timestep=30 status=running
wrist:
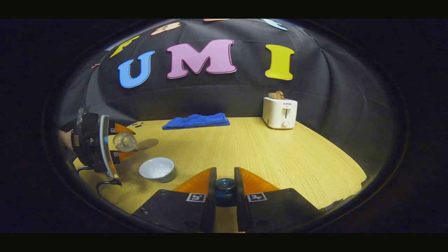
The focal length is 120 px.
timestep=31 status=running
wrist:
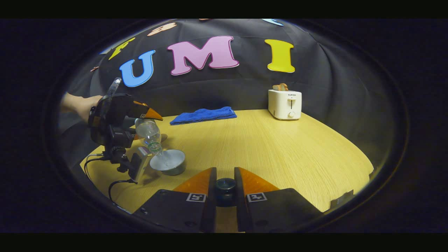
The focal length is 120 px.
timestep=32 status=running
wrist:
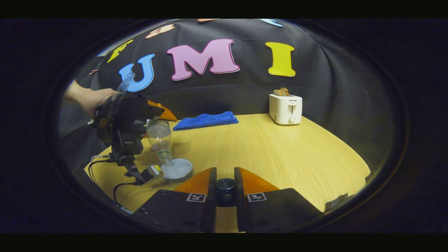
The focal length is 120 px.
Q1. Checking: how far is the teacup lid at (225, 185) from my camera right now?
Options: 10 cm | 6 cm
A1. 10 cm

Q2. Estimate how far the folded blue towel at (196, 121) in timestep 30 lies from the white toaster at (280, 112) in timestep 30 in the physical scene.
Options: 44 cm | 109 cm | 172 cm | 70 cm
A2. 44 cm

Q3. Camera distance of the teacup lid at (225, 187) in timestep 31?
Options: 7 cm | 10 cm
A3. 10 cm

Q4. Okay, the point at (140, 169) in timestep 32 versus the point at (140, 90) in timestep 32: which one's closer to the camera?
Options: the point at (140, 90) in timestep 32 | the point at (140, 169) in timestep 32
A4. the point at (140, 169) in timestep 32

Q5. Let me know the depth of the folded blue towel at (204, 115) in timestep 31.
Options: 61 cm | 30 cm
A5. 61 cm

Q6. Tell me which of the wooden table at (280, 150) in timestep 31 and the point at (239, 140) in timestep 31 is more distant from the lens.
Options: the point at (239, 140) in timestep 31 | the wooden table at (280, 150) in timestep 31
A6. the point at (239, 140) in timestep 31

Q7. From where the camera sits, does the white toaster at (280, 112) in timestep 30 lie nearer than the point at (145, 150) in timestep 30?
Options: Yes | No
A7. No

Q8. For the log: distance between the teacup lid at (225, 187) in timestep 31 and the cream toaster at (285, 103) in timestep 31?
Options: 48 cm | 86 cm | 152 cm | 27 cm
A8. 48 cm

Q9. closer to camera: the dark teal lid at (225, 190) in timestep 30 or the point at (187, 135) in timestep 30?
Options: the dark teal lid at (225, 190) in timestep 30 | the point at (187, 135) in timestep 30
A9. the dark teal lid at (225, 190) in timestep 30

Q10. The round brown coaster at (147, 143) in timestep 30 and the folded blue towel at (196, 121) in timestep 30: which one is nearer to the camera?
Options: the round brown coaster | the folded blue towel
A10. the round brown coaster

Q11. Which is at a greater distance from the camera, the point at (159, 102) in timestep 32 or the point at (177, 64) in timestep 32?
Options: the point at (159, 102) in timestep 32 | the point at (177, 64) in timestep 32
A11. the point at (159, 102) in timestep 32

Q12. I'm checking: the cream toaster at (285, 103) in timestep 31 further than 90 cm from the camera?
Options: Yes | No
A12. No

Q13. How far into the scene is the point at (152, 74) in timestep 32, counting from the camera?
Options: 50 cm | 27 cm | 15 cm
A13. 50 cm

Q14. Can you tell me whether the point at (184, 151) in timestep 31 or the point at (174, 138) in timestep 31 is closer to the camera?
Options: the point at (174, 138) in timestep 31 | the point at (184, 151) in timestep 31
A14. the point at (184, 151) in timestep 31

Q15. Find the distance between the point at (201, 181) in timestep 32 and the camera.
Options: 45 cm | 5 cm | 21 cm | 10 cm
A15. 10 cm

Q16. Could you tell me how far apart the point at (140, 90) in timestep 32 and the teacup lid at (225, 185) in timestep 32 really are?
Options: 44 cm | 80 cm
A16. 80 cm

